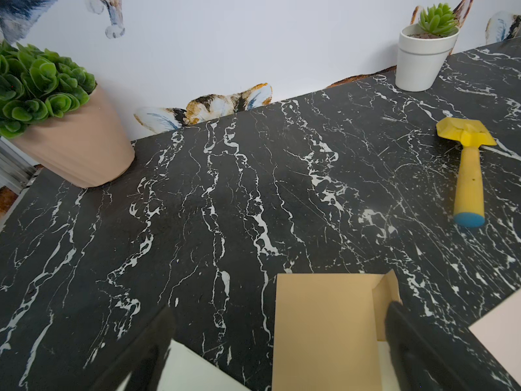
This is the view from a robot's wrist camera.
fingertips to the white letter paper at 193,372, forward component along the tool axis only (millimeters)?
39 mm
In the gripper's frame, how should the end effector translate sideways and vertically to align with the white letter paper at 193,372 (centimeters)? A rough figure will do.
7 cm left; 13 cm down
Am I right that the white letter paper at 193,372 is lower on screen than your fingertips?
yes
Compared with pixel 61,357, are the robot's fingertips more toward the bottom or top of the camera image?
top
